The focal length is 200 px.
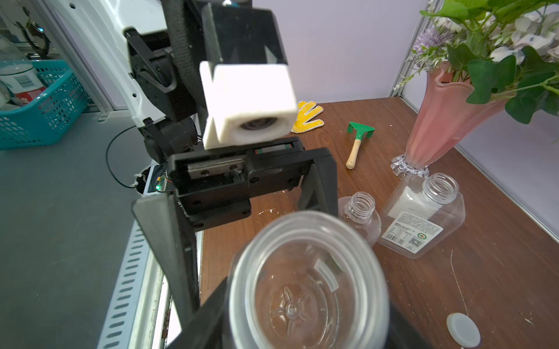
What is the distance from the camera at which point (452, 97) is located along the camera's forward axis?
33.3 centimetres

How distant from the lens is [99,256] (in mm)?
347

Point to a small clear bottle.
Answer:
[361,214]

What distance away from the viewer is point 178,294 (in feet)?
0.33

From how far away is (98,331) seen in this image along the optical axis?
11.14 inches

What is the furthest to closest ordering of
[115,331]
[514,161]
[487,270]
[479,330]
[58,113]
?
[58,113] → [514,161] → [487,270] → [479,330] → [115,331]

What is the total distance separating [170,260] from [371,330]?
9.7cm

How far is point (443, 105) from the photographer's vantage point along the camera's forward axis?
1.152 feet

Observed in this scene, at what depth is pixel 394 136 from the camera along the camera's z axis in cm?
61.6

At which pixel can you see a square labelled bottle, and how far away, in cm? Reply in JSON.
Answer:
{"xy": [424, 217], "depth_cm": 29.3}

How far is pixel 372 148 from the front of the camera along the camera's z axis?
0.57 metres

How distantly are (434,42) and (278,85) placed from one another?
0.42 m

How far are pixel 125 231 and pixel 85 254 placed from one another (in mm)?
63

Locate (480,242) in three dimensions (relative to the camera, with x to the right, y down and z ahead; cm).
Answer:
(39.1, 12.6, 40.1)

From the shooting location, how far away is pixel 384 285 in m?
0.06

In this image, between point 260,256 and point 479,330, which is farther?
point 479,330

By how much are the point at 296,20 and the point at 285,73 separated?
0.62 metres

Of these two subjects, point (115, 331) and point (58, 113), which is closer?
point (115, 331)

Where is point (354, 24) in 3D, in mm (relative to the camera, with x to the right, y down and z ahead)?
(198, -431, 596)
